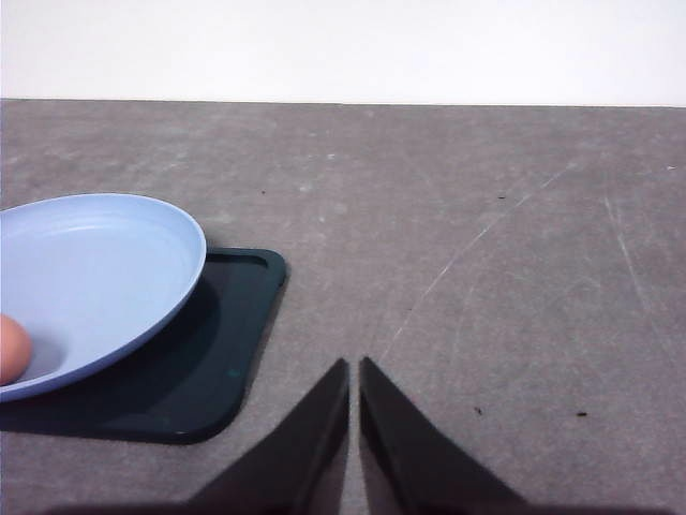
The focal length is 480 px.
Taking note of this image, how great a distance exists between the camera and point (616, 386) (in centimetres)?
26.7

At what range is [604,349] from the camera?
0.955ft

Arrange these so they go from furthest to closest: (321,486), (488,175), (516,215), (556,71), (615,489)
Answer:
(556,71)
(488,175)
(516,215)
(615,489)
(321,486)

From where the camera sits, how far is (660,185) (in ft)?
1.56

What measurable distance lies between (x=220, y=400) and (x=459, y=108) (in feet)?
1.83

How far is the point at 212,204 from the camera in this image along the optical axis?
44.7 cm

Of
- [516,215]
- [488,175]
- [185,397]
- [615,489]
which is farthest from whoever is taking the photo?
[488,175]

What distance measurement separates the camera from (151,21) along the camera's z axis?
66.4 cm

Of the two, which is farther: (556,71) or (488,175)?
(556,71)

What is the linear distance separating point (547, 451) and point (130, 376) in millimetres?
221

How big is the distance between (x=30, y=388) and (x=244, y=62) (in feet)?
1.84

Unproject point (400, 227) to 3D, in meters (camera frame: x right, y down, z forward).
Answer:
(0.041, -0.024, 0.410)

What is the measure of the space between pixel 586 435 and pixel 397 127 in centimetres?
46.0

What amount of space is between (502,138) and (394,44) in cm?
20.4

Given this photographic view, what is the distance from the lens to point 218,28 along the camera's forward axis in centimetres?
66.2

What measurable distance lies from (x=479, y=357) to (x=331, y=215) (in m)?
0.20

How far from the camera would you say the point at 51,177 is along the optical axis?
496 millimetres

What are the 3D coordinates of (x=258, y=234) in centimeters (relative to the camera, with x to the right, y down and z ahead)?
(-7.8, -1.8, 40.2)

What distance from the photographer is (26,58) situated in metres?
0.70

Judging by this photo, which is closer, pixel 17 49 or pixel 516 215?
pixel 516 215

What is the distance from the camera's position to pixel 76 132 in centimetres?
60.6

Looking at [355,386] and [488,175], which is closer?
[355,386]

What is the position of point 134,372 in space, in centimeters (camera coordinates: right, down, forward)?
(-12.1, 6.5, 27.1)
